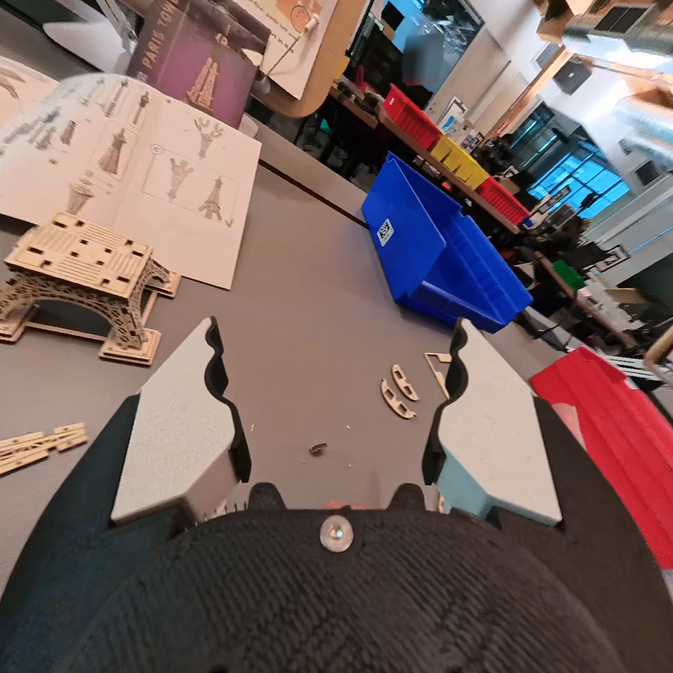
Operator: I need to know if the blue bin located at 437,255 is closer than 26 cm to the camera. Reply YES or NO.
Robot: NO
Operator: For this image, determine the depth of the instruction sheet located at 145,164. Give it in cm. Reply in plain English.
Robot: In this image, the depth of the instruction sheet located at 145,164 is roughly 22.7 cm.
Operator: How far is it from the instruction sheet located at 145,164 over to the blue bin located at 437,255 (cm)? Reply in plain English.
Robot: The instruction sheet located at 145,164 and the blue bin located at 437,255 sit about 29.8 cm from each other.
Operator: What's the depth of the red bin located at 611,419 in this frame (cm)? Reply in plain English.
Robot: The depth of the red bin located at 611,419 is 40.9 cm.
